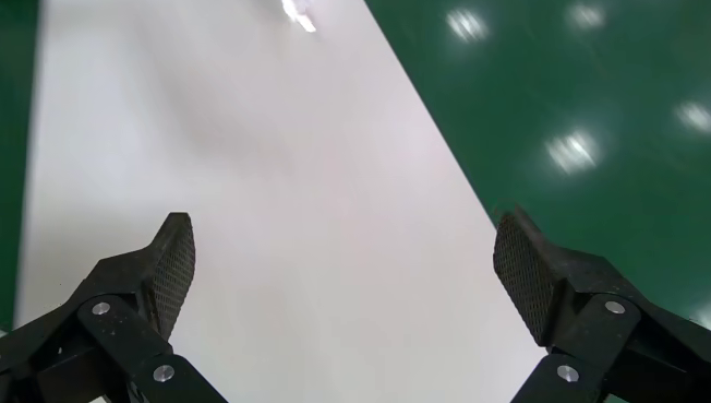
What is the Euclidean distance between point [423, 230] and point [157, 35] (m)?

0.564 m

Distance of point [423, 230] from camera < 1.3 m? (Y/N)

Y

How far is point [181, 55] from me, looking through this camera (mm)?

774 mm

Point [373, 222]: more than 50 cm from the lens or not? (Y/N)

Y

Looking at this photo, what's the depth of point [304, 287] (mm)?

572 mm

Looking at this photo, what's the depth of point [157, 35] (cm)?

79.7 cm

